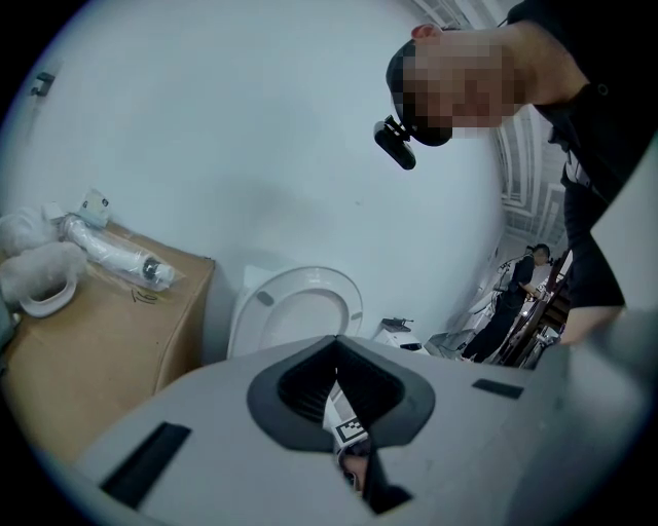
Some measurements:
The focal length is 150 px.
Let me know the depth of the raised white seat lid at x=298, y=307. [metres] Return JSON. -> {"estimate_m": 0.362}
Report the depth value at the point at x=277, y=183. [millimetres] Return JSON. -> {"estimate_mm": 435}
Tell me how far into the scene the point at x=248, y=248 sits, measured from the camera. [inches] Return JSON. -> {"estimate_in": 18.5}
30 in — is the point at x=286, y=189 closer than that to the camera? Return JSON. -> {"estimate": true}
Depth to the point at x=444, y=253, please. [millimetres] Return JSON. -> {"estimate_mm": 1004}
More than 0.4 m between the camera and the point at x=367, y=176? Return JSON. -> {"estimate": true}
